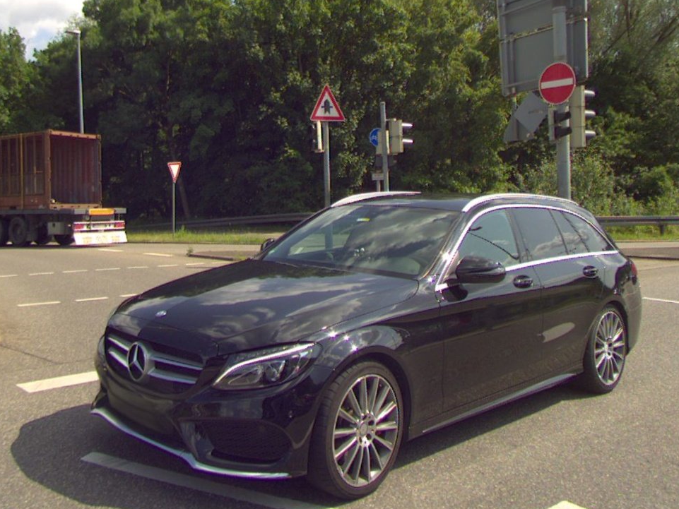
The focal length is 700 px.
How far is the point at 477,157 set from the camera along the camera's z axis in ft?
101

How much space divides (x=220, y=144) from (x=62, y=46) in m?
9.20

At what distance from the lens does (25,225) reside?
22800mm

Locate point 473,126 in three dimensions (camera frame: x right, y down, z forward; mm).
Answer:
(5580, -5324, 31063)

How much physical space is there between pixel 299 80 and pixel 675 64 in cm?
2883

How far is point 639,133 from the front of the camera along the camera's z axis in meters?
40.9

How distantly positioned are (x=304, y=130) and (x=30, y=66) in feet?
50.8

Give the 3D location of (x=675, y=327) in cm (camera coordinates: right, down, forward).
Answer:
(346, 71, 823)

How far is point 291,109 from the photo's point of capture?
30327 mm

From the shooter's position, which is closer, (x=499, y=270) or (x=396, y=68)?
(x=499, y=270)

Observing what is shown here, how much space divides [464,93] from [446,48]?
7.47 feet

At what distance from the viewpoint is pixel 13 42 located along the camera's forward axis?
30148mm

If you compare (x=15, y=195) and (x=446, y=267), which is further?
(x=15, y=195)

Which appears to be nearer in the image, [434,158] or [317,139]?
[317,139]

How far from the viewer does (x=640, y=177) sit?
40363 millimetres

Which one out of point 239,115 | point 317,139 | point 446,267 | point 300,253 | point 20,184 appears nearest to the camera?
point 446,267

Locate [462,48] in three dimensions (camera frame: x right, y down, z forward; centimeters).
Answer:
(610, -1008, 3650)

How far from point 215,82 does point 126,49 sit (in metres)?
4.64

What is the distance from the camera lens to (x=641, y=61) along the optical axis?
43.7 metres

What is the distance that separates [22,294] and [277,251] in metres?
6.01

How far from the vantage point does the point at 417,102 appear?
109 ft

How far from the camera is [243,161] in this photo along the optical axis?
31.7m

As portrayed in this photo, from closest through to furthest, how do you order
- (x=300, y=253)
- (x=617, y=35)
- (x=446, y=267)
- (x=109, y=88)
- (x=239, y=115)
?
(x=446, y=267) → (x=300, y=253) → (x=239, y=115) → (x=109, y=88) → (x=617, y=35)
